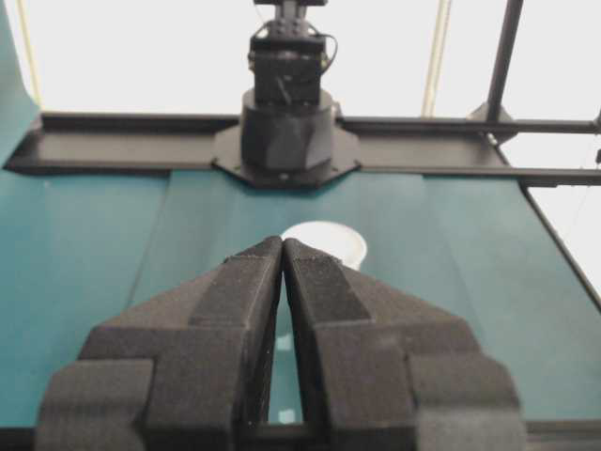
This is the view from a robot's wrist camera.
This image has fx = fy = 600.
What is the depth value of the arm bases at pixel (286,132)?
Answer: ~0.726 m
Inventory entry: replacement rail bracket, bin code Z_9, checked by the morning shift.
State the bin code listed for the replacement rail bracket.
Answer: Z_9
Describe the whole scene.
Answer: Dark gripper fingers reach in from the bottom over a teal work surface, with a white round object just beyond their tips. At the back, a black piece of equipment stands on a wide base fixed to a dark rail, against a very bright background.
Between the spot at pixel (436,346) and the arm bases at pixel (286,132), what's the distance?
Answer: ~0.651 m
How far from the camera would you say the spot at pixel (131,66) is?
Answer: ~1.063 m
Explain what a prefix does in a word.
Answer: A prefix is added to the start of a word to change its meaning, as "un" does in "unhappy".
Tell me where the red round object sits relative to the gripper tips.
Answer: It's white, not red, and just beyond the tips.
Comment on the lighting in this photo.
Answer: The background is bright and washed out, while the gripper looks dark.
